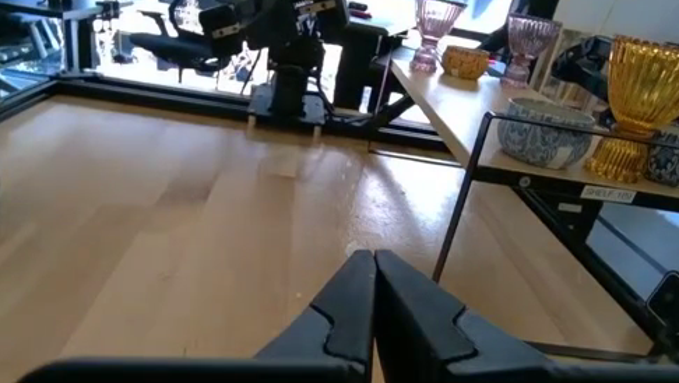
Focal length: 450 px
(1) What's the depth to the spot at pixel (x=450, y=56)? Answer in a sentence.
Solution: Relative to the camera, the spot at pixel (x=450, y=56) sits at a depth of 60.4 cm.
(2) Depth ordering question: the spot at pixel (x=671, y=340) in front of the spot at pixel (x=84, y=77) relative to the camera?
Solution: Yes.
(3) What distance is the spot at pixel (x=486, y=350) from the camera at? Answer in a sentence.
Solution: The depth of the spot at pixel (x=486, y=350) is 6.1 cm.
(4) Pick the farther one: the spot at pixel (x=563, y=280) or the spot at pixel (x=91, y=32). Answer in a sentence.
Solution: Checking the spot at pixel (x=563, y=280) against the spot at pixel (x=91, y=32), the farther from the camera turns out to be the spot at pixel (x=91, y=32).
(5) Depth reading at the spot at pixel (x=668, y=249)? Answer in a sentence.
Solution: Along the camera's viewing axis, the spot at pixel (x=668, y=249) is 42.7 cm out.
